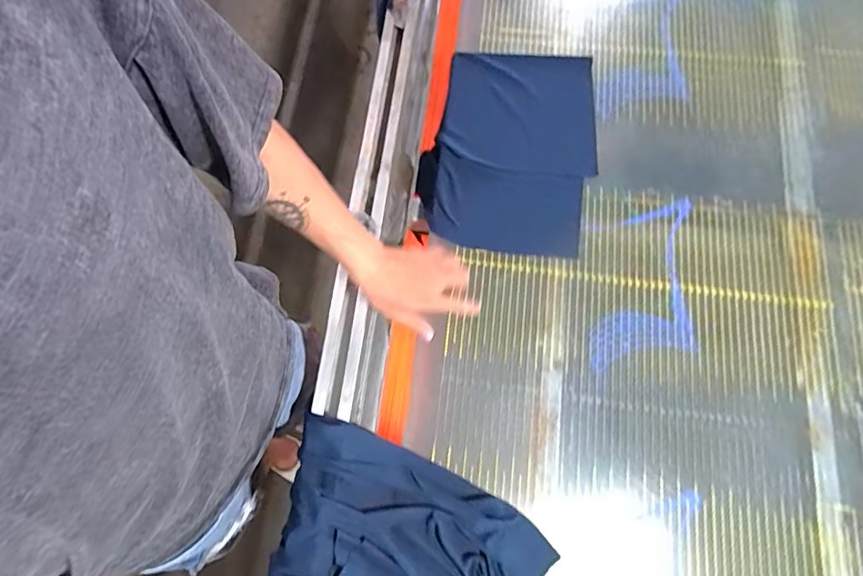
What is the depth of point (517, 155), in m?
0.775
